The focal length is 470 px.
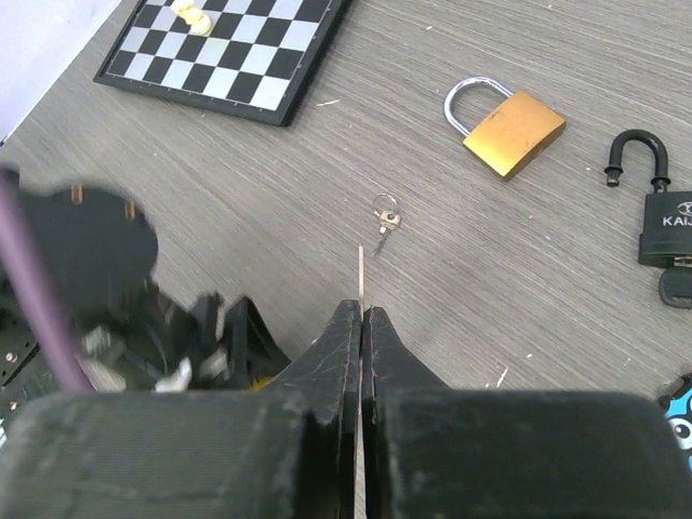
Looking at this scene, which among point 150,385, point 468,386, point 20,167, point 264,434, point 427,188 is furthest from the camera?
point 20,167

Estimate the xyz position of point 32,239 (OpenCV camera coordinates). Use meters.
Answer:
(-0.125, -0.008, 0.193)

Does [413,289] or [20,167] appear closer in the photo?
[413,289]

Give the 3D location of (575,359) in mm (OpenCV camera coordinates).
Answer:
(163, 71, 320)

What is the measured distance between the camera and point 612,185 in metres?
0.32

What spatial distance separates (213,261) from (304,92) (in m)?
0.20

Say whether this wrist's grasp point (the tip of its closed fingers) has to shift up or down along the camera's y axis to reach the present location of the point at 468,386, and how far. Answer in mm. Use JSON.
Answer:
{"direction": "down", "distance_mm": 77}

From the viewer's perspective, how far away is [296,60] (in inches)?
19.10

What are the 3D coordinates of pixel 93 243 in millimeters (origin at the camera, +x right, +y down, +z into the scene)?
(-108, -7, 206)

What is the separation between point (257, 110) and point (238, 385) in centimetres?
30.8

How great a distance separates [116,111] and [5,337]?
299mm

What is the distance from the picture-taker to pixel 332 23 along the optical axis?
0.48 m

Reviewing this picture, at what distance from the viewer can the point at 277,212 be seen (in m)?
0.46

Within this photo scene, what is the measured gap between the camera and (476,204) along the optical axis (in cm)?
38.3

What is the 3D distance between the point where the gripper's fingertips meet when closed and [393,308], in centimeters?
23.9

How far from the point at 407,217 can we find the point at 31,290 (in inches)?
11.19

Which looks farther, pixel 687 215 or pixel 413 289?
pixel 413 289

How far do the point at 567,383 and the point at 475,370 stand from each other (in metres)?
0.06

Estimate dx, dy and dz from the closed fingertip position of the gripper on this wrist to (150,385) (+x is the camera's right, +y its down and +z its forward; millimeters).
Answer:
(-118, 56, 127)

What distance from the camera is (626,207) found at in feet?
1.10

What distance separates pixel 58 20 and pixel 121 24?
116mm

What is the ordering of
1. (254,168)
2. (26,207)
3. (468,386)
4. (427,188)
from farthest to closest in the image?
(254,168), (427,188), (468,386), (26,207)

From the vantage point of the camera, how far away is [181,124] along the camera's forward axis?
0.56 meters

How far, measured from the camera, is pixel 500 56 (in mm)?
416

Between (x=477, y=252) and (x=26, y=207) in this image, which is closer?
(x=26, y=207)

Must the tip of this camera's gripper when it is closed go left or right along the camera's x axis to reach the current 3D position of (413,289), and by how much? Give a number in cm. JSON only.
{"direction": "right", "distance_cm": 5.1}

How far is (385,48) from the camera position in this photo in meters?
0.47
